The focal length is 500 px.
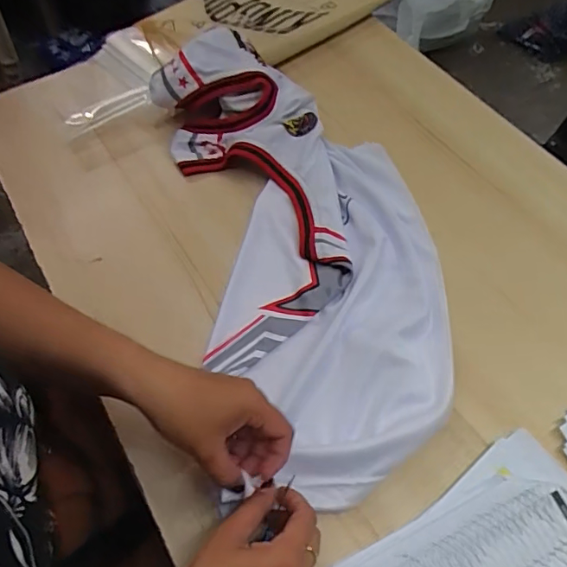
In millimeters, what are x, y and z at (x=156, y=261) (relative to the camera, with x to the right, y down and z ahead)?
(-141, -24, 551)

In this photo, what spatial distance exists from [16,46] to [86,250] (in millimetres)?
1657

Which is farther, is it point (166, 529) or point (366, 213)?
point (366, 213)

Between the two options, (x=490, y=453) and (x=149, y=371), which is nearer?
(x=149, y=371)

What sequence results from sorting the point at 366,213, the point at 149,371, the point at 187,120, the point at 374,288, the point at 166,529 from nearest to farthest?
the point at 149,371, the point at 166,529, the point at 374,288, the point at 366,213, the point at 187,120

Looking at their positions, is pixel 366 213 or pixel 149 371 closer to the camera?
pixel 149 371

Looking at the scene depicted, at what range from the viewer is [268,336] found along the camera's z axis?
492mm

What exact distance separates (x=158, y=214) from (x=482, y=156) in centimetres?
41.1

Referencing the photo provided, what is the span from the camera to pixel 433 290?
514 millimetres

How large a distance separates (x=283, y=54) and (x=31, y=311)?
1.812ft

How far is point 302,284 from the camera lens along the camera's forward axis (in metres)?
0.52

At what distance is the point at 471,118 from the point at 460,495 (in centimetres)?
48.3

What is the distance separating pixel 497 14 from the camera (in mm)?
2095

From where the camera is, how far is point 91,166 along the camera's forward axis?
62.4cm

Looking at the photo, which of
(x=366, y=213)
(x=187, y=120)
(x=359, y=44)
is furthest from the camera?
(x=359, y=44)

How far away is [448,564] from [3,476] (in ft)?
1.05

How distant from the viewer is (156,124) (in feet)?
2.21

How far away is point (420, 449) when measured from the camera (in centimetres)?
43.5

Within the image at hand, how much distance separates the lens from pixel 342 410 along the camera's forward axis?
0.43 meters

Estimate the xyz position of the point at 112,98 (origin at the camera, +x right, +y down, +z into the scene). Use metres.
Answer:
(-0.237, -0.258, 0.695)

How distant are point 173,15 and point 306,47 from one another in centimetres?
21.5

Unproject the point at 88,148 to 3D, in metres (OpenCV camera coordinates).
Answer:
(-0.257, -0.179, 0.660)

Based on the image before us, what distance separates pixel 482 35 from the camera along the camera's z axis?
2076mm
